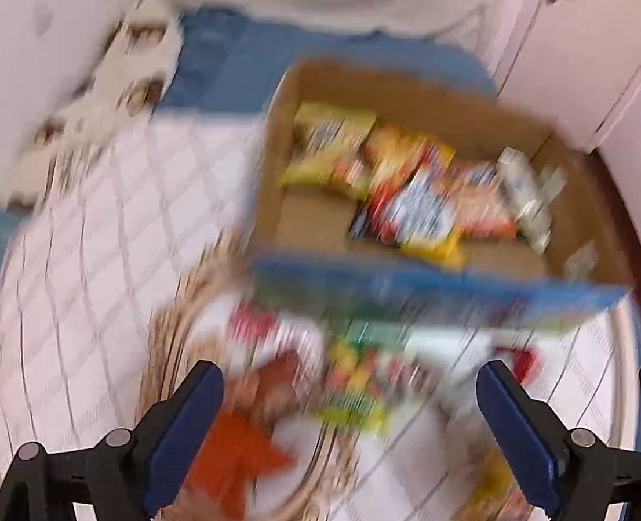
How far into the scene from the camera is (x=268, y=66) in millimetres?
1112

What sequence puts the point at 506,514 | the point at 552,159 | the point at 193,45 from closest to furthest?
the point at 506,514 → the point at 552,159 → the point at 193,45

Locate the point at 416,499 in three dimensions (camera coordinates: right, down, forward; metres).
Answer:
(0.079, 0.206, 0.249)

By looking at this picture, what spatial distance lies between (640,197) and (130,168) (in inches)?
90.33

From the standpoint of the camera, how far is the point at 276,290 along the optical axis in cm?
24.7

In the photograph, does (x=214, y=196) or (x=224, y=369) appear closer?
(x=224, y=369)

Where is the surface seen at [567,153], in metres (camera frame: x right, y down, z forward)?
(0.292, -0.130, 0.337)

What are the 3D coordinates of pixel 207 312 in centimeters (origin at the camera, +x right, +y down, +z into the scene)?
(-10.4, 4.7, 31.2)

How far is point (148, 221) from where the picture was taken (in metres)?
0.352

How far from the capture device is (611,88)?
1347mm

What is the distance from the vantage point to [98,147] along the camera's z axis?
40.9 centimetres

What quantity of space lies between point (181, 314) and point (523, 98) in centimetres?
202.5

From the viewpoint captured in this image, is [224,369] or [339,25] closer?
[224,369]

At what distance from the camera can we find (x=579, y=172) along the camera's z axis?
12.46 inches

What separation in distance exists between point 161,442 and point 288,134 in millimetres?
336

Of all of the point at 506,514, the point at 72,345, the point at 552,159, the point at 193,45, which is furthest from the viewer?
the point at 193,45

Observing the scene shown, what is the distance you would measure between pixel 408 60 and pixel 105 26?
47.38 inches

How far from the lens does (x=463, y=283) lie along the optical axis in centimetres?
22.1

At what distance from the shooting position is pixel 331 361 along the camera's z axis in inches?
11.56

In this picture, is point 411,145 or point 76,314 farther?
point 411,145

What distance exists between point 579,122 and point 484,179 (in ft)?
6.573

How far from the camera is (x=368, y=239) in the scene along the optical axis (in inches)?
13.34

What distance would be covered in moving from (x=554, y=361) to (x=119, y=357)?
43.7cm
